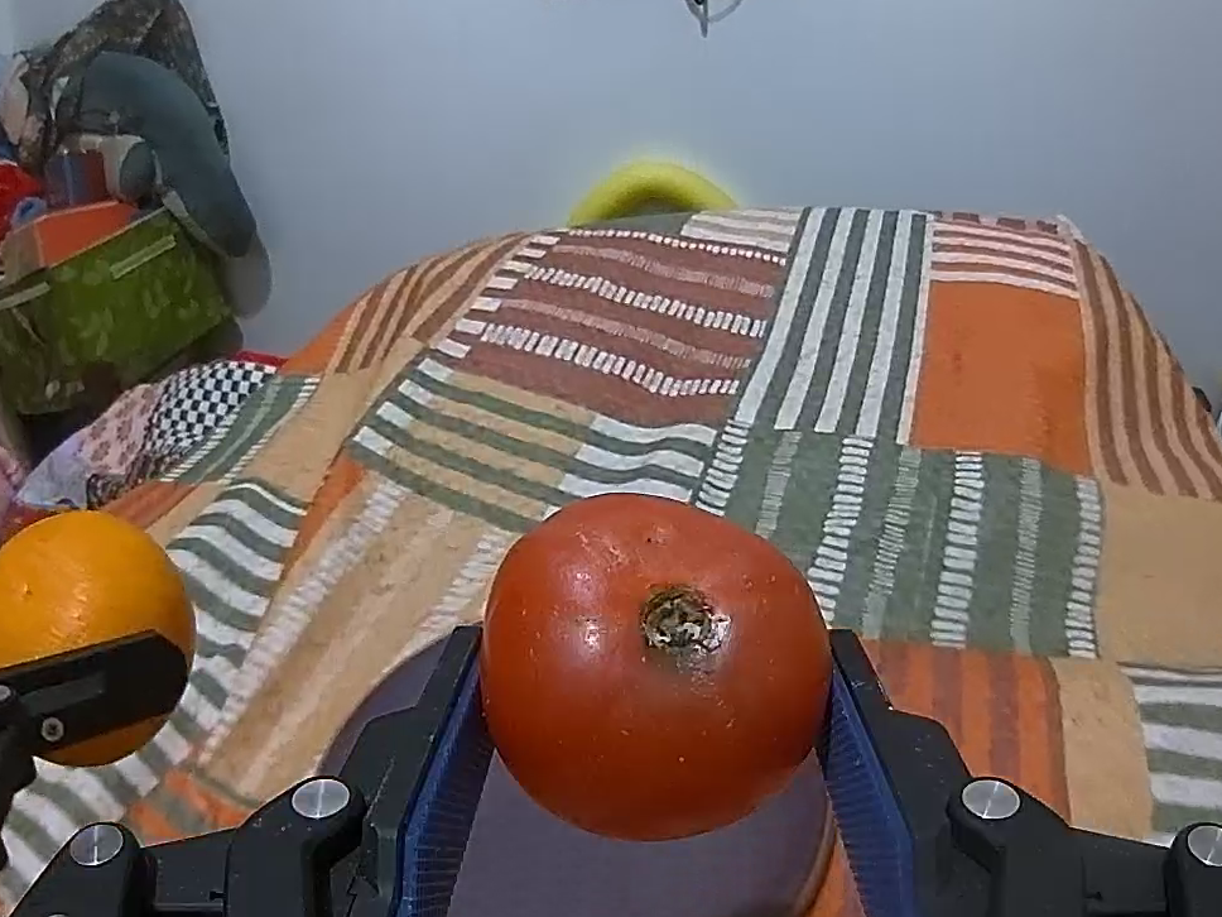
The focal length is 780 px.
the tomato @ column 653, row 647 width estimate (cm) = 5
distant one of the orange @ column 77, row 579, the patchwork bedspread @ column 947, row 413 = patchwork bedspread
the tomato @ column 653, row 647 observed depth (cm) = 9
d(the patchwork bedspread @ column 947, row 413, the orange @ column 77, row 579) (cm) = 43
